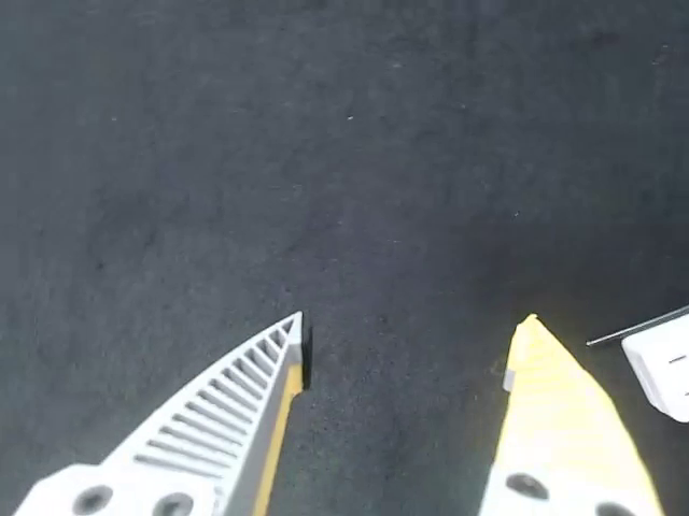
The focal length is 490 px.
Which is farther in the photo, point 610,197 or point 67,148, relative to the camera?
point 67,148

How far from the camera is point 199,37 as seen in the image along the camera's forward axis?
21.4 cm

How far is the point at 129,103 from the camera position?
0.722 feet

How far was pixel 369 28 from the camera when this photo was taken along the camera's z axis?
200mm

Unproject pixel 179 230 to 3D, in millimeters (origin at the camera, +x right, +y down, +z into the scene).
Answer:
(-68, -9, 216)

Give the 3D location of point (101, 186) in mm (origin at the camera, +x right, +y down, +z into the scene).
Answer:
(-105, -30, 223)

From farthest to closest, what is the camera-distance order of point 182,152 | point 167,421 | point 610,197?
point 182,152, point 610,197, point 167,421

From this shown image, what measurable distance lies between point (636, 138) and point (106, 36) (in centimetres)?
22.6

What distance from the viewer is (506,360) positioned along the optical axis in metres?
0.191

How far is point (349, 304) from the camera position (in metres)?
0.203

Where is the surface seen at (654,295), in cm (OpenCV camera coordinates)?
(11.9, 1.6, 18.2)

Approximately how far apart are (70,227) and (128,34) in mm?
91

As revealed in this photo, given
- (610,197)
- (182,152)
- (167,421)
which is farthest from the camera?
(182,152)

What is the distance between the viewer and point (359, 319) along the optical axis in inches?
7.94

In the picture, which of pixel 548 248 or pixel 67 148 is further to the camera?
pixel 67 148

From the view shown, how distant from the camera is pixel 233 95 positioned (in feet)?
0.693

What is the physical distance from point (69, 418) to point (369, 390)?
14.0cm

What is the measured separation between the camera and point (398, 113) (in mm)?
198

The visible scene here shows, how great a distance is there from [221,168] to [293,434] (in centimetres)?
11.8

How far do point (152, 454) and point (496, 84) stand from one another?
17.5cm

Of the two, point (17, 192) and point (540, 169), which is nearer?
point (540, 169)

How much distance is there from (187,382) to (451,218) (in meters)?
0.133

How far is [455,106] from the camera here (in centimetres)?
19.4
